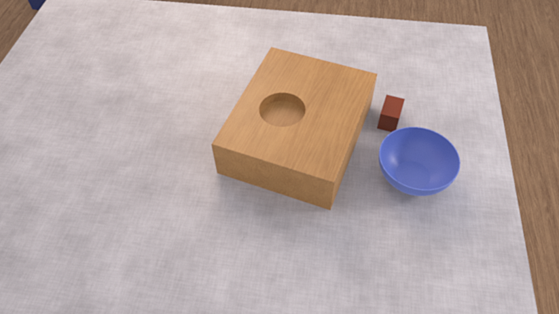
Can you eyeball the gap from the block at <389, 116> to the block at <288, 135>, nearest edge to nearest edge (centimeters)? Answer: 1.6 centimetres
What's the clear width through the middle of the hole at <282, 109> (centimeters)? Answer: 5.2 centimetres
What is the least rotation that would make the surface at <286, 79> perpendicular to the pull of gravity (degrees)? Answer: 0 degrees
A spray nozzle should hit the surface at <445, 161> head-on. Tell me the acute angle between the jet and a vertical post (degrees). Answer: 54 degrees
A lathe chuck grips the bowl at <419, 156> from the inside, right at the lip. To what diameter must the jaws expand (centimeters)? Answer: 8.4 centimetres
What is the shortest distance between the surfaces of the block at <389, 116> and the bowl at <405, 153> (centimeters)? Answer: 2.2 centimetres
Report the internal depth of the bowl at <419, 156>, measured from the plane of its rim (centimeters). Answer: 3.3 centimetres
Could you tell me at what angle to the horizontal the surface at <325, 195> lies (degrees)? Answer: 90 degrees
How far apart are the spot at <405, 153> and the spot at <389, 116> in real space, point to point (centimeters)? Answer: 4.7 centimetres
